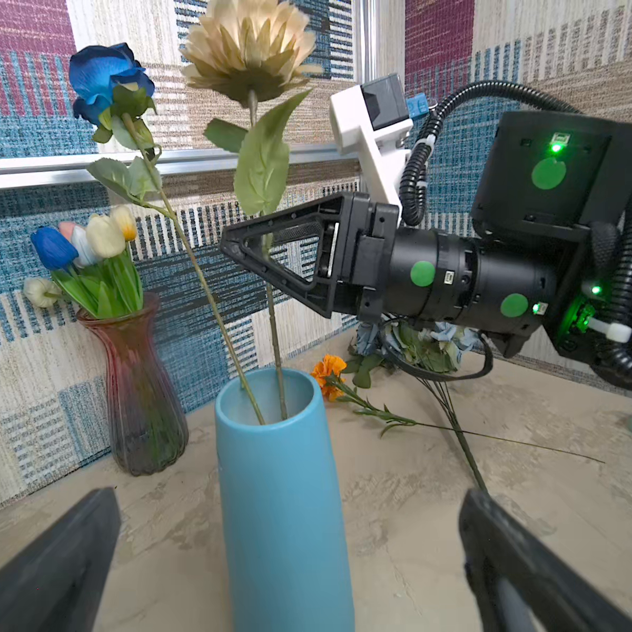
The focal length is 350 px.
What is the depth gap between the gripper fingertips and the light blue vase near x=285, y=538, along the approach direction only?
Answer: 0.072 meters
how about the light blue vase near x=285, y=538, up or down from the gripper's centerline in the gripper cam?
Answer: down
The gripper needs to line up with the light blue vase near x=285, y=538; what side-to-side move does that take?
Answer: 0.002 meters to the right
